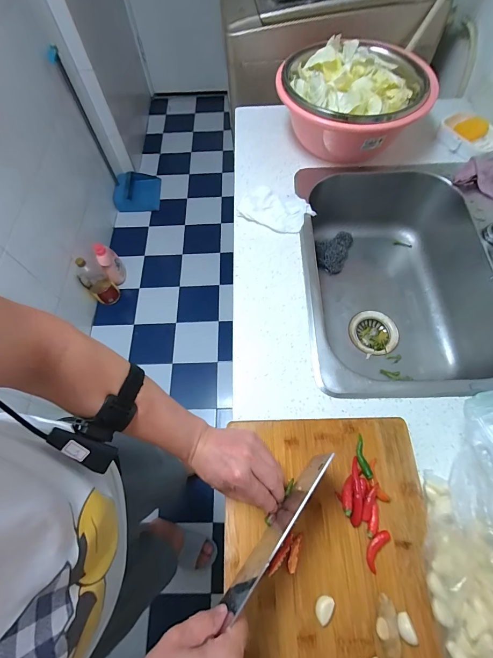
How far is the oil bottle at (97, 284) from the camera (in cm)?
143.8
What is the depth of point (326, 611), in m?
0.343
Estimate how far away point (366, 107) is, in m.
0.624
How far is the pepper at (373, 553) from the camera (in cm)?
37.4
